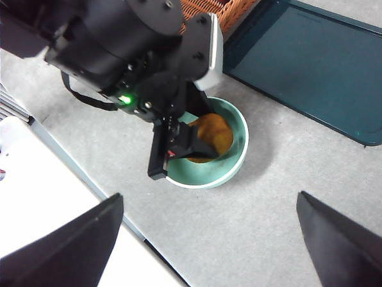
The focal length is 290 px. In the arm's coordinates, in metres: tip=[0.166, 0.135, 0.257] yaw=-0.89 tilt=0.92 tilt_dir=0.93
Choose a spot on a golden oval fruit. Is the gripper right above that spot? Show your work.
Golden oval fruit: at (211, 135)
Spot straight below the gripper: (273, 259)
Error right in the image ≈ -0.051 m
Error up in the image ≈ 0.124 m
Image right, in the arm's axes = (cos(yaw), sin(yaw)) = (cos(-0.89), sin(-0.89)) = (0.629, -0.777)
Image up, in the arm's axes = (-sin(yaw), cos(yaw)) = (0.777, 0.629)
Move = error right · image right + error up · image up = -0.051 · (0.629, -0.777) + 0.124 · (0.777, 0.629) = (0.064, 0.118) m
Goal = tip + move = (0.166, 0.135) + (0.064, 0.118) = (0.230, 0.253) m
Distance to move = √(0.064² + 0.118²) = 0.134 m
Lined up (within 0.02 m)? 0.134 ≥ 0.02, so no
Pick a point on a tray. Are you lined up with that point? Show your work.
Tray: at (308, 63)
Spot straight below the gripper: (273, 259)
Error right in the image ≈ 0.073 m
Error up in the image ≈ 0.250 m
Image right, in the arm's axes = (cos(yaw), sin(yaw)) = (cos(-0.89), sin(-0.89)) = (0.629, -0.777)
Image up, in the arm's axes = (-sin(yaw), cos(yaw)) = (0.777, 0.629)
Move = error right · image right + error up · image up = 0.073 · (0.629, -0.777) + 0.250 · (0.777, 0.629) = (0.240, 0.101) m
Goal = tip + move = (0.166, 0.135) + (0.240, 0.101) = (0.406, 0.236) m
Distance to move = √(0.240² + 0.101²) = 0.260 m
Lined up (within 0.02 m)? 0.260 ≥ 0.02, so no
